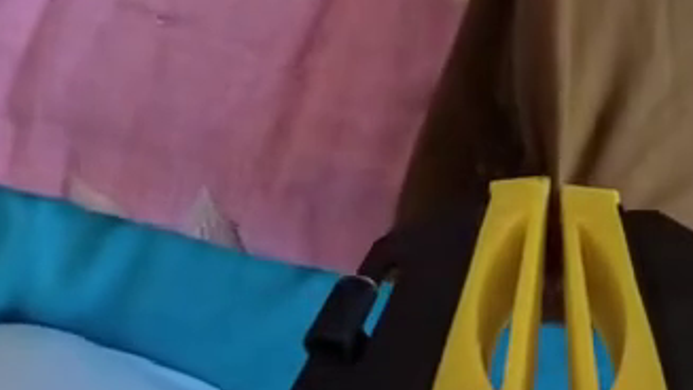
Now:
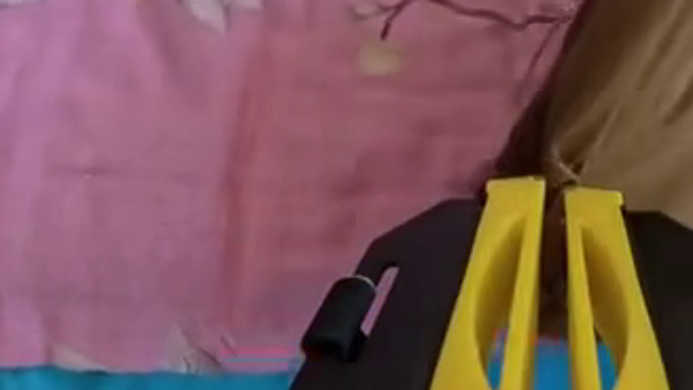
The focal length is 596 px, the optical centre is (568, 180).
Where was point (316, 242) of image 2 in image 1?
[369, 143]
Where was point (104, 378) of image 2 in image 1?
[117, 225]
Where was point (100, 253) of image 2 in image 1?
[149, 99]
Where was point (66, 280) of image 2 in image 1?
[106, 117]
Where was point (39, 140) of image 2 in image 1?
out of view
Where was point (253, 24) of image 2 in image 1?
out of view
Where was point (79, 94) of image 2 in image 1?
out of view
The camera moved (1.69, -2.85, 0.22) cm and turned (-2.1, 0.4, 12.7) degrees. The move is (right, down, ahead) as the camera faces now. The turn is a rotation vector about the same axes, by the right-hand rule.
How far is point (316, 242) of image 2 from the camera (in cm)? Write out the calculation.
In image 1: (369, 143)
Lens distortion: too large to triangulate
Depth by eye ≈ 21.8 cm
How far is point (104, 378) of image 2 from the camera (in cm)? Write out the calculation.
In image 1: (117, 225)
Lens distortion: too large to triangulate
Depth by eye ≈ 17.8 cm
